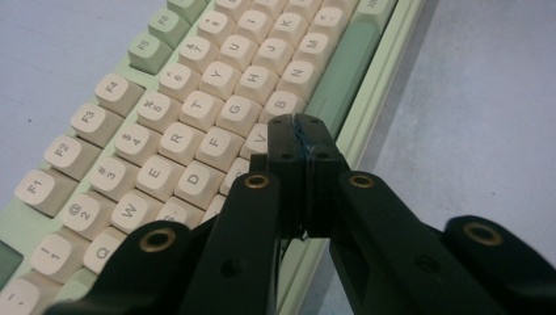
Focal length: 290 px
When point x=106, y=179 and point x=338, y=232 are compared by distance to the camera, the closer is point x=338, y=232.
Point x=245, y=163 has a depth from the camera of 121 millimetres.
The distance of point x=42, y=219 from point x=338, y=232 is about 135 millimetres.
Point x=188, y=159 has a depth from the camera of 130 millimetres.
The camera sees point x=277, y=114 at a depth of 129 millimetres.
The camera is separated from point x=42, y=219 by 130 millimetres.
